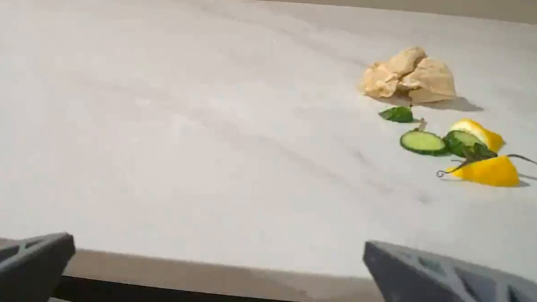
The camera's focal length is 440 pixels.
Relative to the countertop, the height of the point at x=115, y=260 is 0.000 meters.
